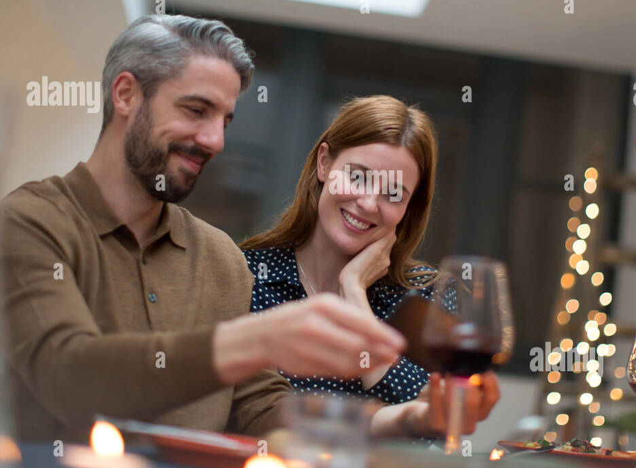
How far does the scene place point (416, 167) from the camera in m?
1.84

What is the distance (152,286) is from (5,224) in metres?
0.27

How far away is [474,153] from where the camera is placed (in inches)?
196

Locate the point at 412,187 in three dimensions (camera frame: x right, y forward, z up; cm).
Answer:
(22, 186, 11)

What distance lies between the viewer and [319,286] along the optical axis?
185cm

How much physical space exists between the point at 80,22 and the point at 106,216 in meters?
2.59

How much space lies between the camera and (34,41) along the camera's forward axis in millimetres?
3588

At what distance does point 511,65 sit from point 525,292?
4.73 ft

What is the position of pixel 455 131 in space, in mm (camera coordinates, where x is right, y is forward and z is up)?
(882, 5047, 657)

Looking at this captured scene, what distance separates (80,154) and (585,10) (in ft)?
9.47

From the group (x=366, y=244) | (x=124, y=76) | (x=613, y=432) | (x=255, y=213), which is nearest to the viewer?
(x=124, y=76)

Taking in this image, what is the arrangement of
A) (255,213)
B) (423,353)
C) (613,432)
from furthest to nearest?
(255,213) → (613,432) → (423,353)

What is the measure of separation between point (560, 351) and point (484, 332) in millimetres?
3389

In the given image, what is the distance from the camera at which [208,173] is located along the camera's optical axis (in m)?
4.84

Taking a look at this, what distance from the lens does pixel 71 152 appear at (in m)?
2.73

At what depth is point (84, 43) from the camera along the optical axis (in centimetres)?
378

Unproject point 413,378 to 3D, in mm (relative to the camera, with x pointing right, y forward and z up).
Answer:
(204, 1688, -307)

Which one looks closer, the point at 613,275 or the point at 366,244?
the point at 366,244

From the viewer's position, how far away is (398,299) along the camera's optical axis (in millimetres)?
1854

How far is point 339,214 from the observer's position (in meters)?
1.81

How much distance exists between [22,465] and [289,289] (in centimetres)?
110

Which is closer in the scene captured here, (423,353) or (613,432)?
(423,353)

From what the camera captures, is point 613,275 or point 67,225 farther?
point 613,275
